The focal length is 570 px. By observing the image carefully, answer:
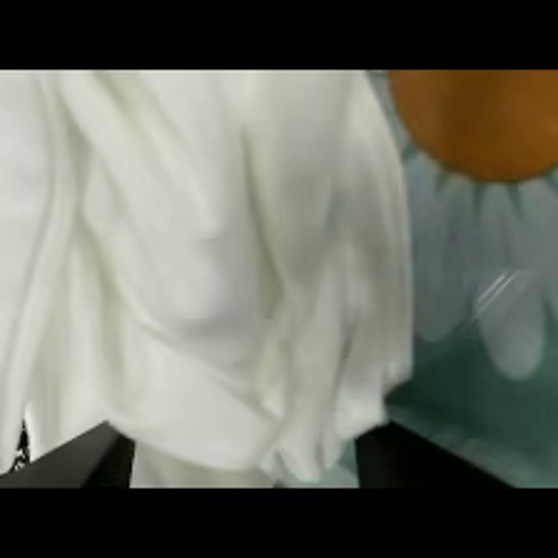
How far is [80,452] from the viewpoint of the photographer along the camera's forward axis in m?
0.151

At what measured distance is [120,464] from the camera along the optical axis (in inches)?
6.71

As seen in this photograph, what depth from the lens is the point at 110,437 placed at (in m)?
0.164
